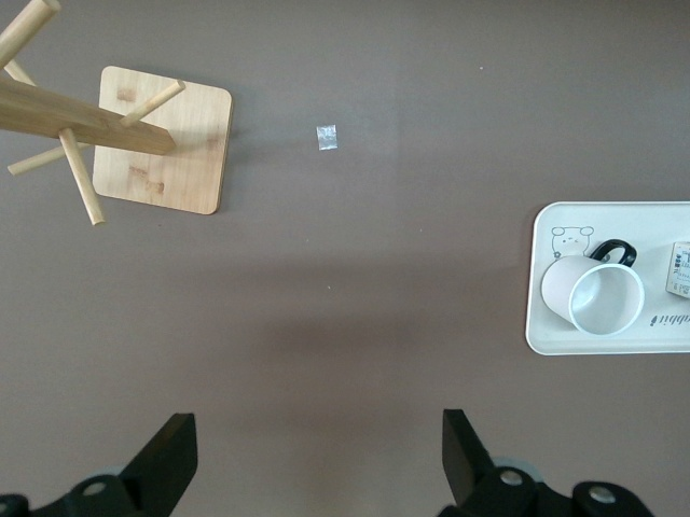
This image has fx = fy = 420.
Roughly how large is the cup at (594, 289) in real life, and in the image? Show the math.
Actual size ≈ 10.7 cm
Opposite edges: (582, 255), (612, 335)
Size in the image = √((612 − 582)² + (335 − 255)²) = 85 px
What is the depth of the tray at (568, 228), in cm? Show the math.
Actual size ≈ 21.9 cm
Opposite edges: (608, 203), (608, 353)
Size in the image = 353 − 203 = 150 px
Depth = focal length × actual size / size in the image = 420 × 21.9 / 150 = 61.3 cm
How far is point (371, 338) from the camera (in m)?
0.59
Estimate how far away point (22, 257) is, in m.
0.56
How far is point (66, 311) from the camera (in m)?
0.57
